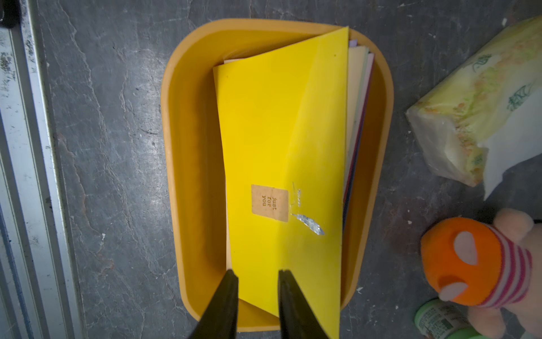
Lateral offset, tool tip to the green-lidded jar? Tell me briefly. Just about 24.8 cm right.
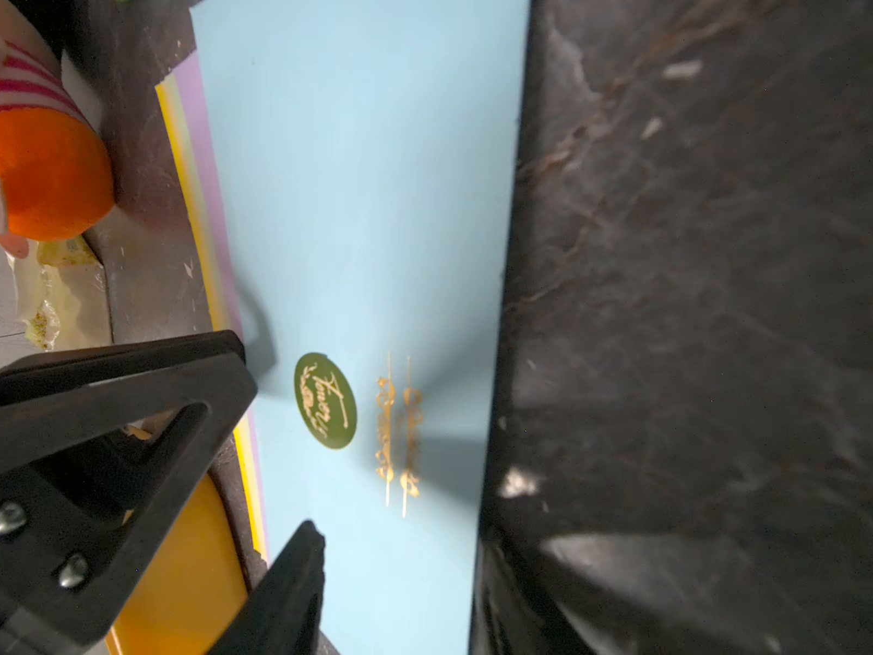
Lateral offset, tool tip to the light blue envelope? Tell me briefly. Just about 1.1 cm left.
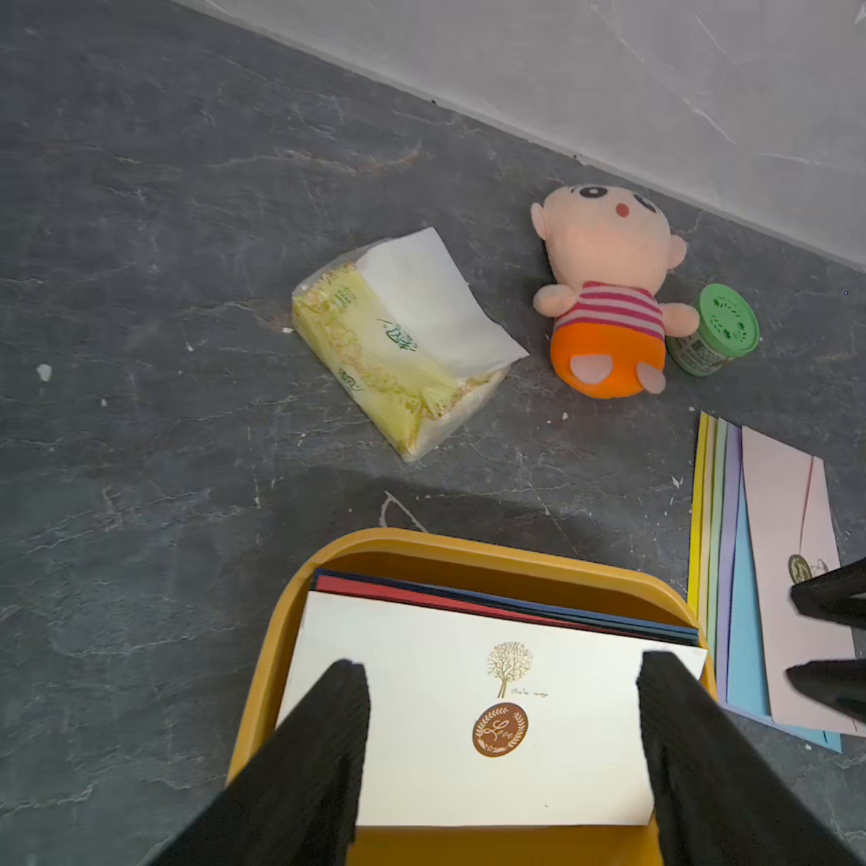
Lateral offset, tool tip to the green jar? Tell me briefly. Just about 19.5 cm right.
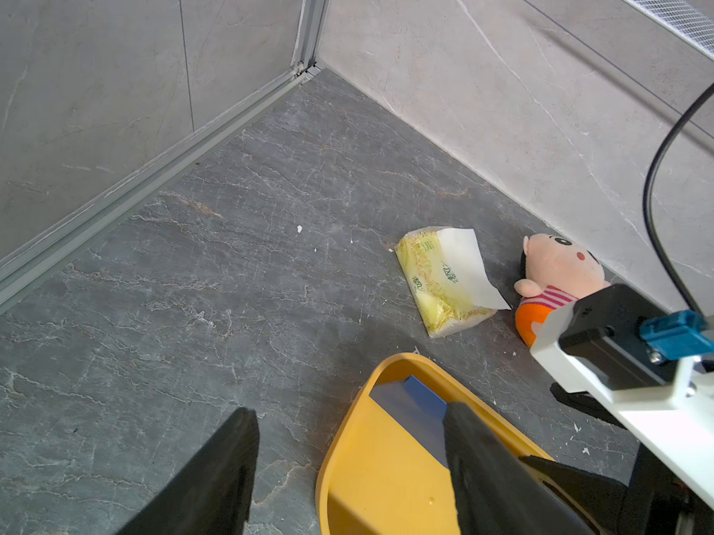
Lateral offset, tool tip to the plush doll? Tell me briefly. Just about 28.7 cm right.
